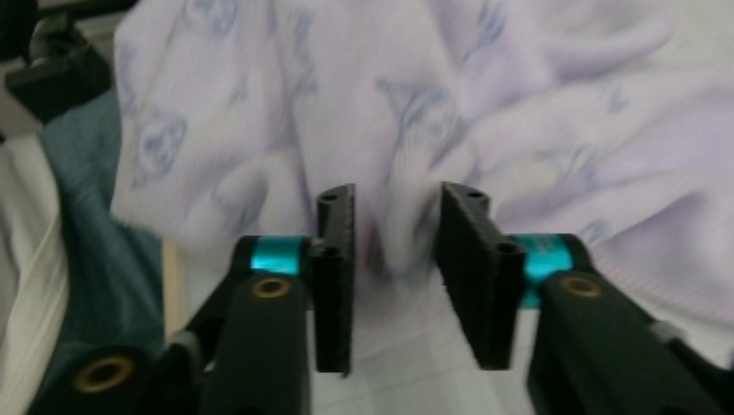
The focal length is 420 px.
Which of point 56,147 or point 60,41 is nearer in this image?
point 56,147

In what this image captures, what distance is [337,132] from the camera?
0.105 metres

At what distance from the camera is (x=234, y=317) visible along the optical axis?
6.2 cm

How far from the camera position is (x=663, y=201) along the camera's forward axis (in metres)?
0.127

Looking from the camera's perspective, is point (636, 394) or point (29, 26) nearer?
point (636, 394)

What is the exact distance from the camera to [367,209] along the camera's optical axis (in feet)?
0.362

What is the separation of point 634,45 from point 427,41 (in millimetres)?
93

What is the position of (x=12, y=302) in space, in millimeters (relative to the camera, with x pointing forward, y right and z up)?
(225, -196, -52)

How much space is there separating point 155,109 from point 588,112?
13.0 cm

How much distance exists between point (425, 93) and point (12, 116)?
4.044 ft

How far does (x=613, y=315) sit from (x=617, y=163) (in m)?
0.085

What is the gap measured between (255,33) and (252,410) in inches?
4.32

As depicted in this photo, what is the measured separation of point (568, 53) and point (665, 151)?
0.044 meters

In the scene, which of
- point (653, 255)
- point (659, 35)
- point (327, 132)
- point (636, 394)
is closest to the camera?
point (636, 394)

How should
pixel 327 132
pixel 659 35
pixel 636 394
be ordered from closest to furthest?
pixel 636 394, pixel 327 132, pixel 659 35

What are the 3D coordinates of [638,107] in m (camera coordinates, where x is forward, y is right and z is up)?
(0.136, 0.087, 0.032)

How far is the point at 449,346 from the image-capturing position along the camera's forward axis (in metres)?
0.147

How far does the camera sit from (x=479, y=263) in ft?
0.259

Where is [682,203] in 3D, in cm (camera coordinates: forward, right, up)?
(13.4, 9.9, 0.1)

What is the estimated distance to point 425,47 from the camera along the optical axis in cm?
10.8

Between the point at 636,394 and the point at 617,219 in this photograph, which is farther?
the point at 617,219

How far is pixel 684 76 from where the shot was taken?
143mm

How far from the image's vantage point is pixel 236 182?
0.116 m
